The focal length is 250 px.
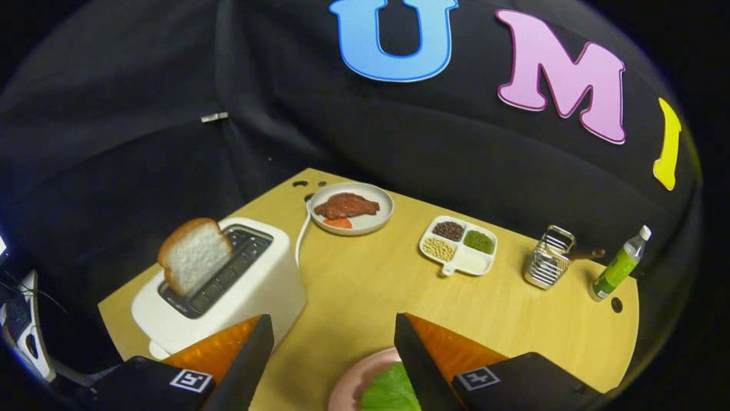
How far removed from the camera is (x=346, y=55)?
567 millimetres

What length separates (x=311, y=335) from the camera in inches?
12.38

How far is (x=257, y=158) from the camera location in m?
0.940

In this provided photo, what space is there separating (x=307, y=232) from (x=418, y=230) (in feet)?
0.822

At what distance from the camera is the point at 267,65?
0.687 meters

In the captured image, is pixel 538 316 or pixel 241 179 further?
pixel 241 179

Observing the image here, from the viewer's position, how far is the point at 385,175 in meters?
0.747

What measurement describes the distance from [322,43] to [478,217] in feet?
2.337

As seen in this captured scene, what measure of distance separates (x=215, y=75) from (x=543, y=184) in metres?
1.114

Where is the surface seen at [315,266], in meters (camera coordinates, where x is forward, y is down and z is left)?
(0.446, 0.129, 0.090)

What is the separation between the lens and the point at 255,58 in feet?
2.231

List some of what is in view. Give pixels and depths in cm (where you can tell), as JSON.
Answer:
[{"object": "white toaster", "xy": [240, 283], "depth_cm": 21.8}, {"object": "wire holder", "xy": [548, 255]}, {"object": "green bottle", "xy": [618, 265]}, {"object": "divided dish", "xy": [459, 245], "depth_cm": 49.1}, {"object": "pink plate", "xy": [344, 406], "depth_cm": 20.6}]

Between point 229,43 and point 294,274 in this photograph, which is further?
point 229,43

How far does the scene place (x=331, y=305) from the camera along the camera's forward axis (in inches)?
14.53

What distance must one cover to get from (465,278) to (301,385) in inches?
13.73

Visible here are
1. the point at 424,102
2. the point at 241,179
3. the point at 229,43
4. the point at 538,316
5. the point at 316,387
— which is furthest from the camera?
the point at 241,179

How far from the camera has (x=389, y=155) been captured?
2.294ft

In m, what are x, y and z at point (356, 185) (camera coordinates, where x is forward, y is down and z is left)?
(0.686, -0.062, 0.022)
